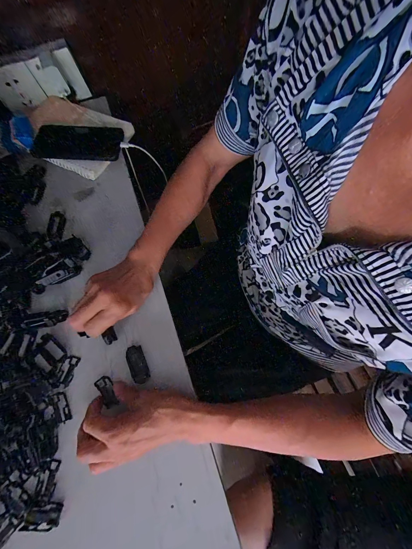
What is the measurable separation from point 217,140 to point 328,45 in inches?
7.45

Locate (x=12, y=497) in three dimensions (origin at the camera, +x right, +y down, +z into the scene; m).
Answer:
(-0.234, 0.270, 0.278)

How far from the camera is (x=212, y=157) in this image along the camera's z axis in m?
0.35

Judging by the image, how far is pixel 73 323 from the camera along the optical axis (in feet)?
0.92

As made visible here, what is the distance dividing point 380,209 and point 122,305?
0.28m

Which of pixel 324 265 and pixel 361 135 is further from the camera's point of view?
pixel 324 265

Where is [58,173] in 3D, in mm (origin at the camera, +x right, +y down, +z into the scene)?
(-280, -191, 437)

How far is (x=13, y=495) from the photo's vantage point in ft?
0.92

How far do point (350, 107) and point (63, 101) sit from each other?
0.56 m

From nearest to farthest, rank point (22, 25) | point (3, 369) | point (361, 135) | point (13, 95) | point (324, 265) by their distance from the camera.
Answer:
1. point (361, 135)
2. point (324, 265)
3. point (3, 369)
4. point (22, 25)
5. point (13, 95)

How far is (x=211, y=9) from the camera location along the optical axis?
314 mm

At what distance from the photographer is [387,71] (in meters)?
0.13

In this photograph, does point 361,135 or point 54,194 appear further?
point 54,194

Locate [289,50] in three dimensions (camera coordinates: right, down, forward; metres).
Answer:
(0.066, -0.178, 0.183)

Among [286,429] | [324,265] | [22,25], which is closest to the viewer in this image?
[324,265]

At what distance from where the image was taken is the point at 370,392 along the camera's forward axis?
0.24 metres

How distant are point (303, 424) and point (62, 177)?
549mm

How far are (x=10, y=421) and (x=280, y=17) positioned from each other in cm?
52.7

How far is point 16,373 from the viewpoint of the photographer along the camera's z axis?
12.79 inches

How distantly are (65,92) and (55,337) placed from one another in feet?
1.56

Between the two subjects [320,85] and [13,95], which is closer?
[320,85]

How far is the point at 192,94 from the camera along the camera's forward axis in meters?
0.44

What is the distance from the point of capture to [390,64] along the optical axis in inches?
5.17
